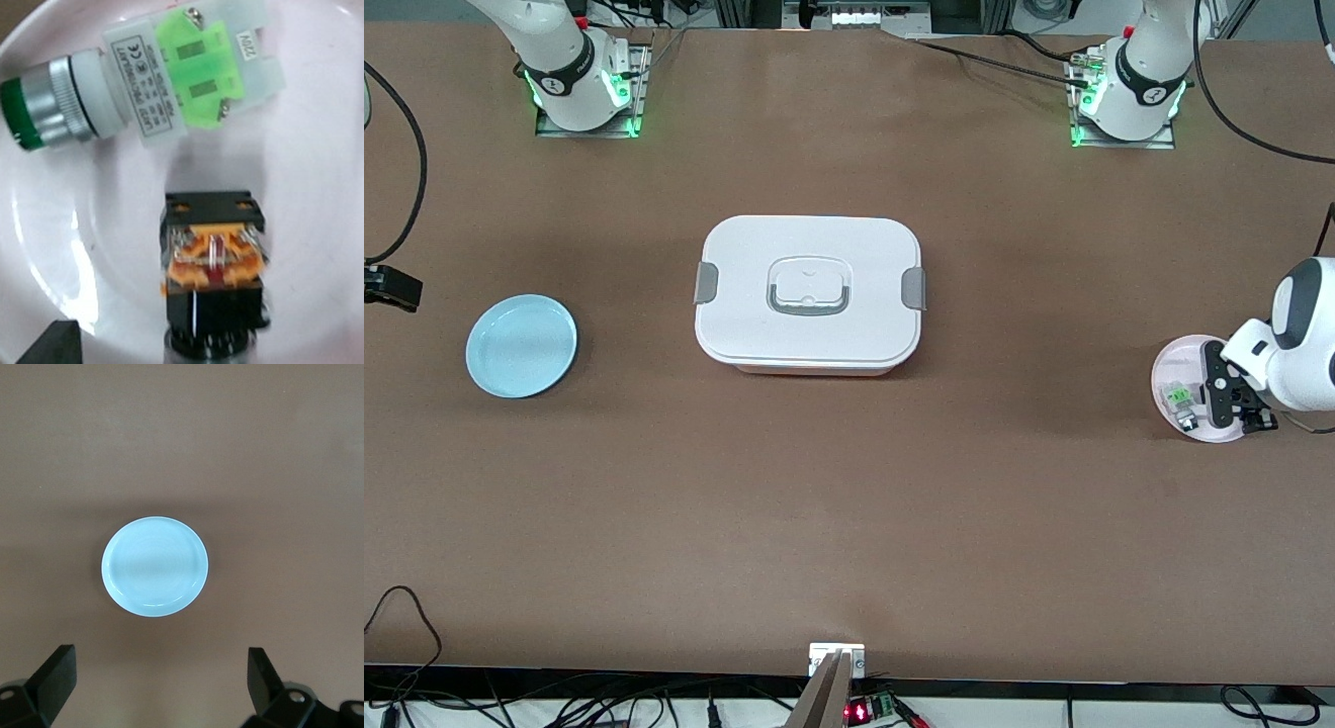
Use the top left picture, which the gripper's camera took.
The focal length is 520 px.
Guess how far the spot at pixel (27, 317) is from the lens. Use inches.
7.9
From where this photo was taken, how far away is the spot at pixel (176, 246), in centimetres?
17.4
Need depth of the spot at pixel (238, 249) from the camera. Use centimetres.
17.4
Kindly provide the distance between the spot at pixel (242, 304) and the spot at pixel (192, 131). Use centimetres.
6.2
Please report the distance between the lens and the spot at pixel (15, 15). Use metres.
0.171
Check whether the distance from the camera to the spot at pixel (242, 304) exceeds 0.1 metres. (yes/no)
Yes
